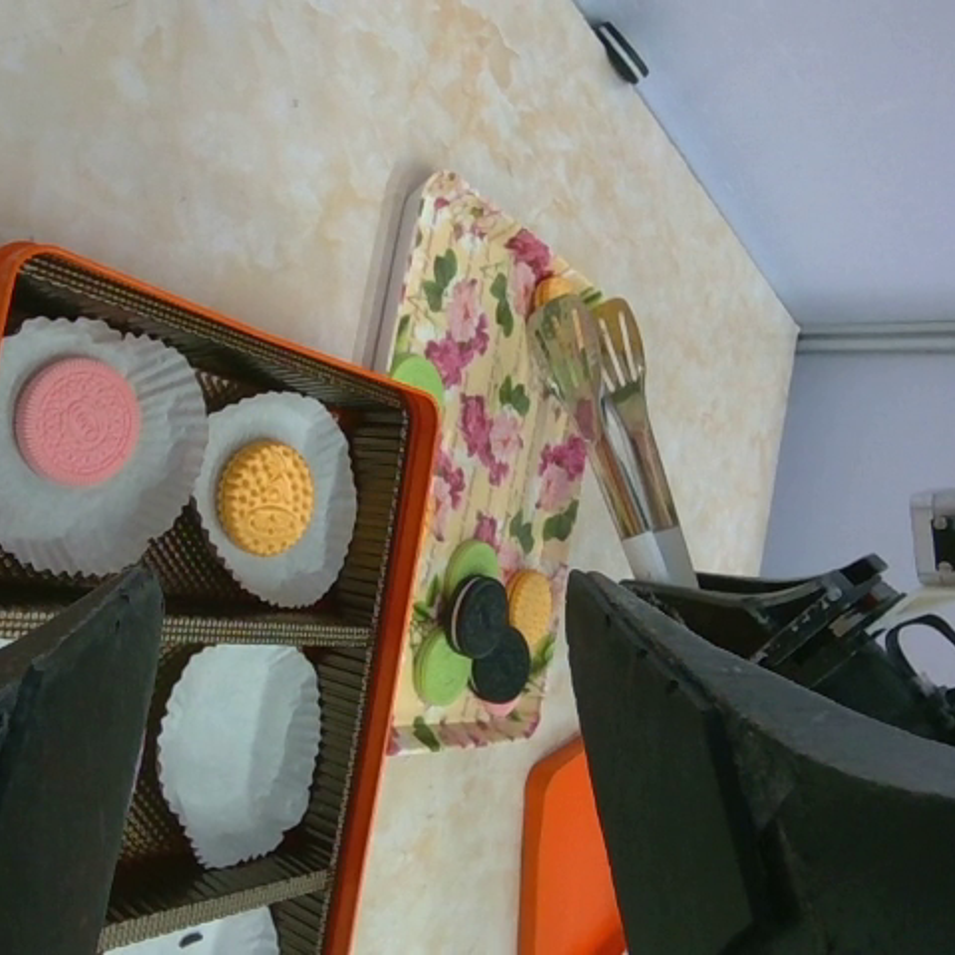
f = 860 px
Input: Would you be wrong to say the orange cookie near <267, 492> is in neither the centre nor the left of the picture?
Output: yes
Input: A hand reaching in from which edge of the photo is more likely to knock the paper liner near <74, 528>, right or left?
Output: left
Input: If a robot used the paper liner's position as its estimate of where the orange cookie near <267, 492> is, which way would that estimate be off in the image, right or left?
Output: left
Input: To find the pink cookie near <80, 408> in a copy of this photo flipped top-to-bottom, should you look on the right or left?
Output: left
